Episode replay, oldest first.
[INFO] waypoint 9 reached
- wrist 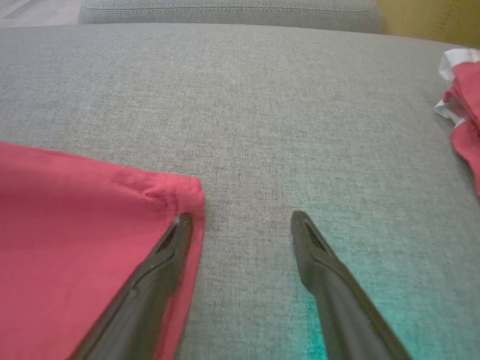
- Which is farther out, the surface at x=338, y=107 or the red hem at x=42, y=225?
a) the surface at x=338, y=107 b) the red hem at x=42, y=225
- a)
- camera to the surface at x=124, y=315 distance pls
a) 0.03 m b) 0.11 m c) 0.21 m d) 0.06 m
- d)
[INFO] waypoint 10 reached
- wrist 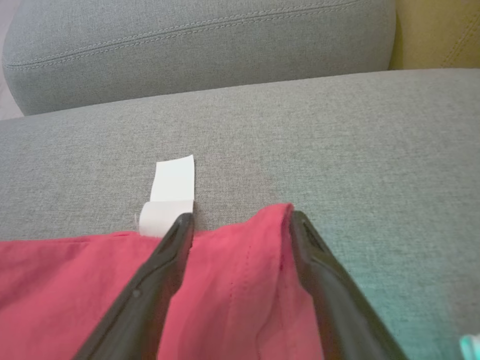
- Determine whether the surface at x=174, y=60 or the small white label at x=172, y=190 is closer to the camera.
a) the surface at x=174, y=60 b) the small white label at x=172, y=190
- b)
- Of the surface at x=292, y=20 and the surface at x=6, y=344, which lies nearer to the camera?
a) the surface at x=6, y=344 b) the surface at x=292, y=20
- a)
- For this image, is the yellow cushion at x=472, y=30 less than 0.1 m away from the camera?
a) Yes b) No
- b)
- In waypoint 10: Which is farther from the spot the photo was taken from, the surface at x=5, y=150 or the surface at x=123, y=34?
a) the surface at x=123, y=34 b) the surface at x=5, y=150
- a)
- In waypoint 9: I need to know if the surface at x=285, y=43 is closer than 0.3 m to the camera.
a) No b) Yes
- b)
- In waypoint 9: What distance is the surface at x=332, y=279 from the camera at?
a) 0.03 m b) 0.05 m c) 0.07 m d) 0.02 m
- c)
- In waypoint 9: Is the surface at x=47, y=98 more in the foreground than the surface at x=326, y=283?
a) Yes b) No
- b)
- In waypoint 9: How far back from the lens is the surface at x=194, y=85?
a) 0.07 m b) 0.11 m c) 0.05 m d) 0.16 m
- d)
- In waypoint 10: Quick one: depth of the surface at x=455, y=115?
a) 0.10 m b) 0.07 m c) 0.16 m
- c)
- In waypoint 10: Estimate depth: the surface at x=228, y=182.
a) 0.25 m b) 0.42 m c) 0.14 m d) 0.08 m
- c)
